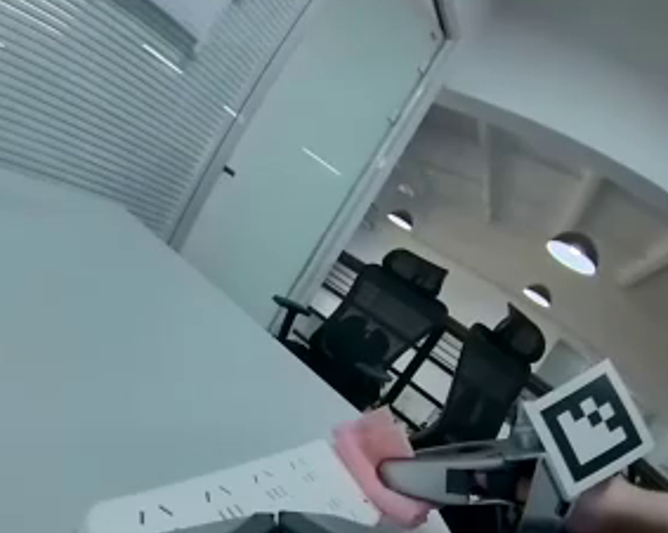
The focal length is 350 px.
- line length the power strip located at x=220, y=503 to pixel x=338, y=97: 180.9 cm
- pixel x=494, y=463 camera depth: 21.2 cm
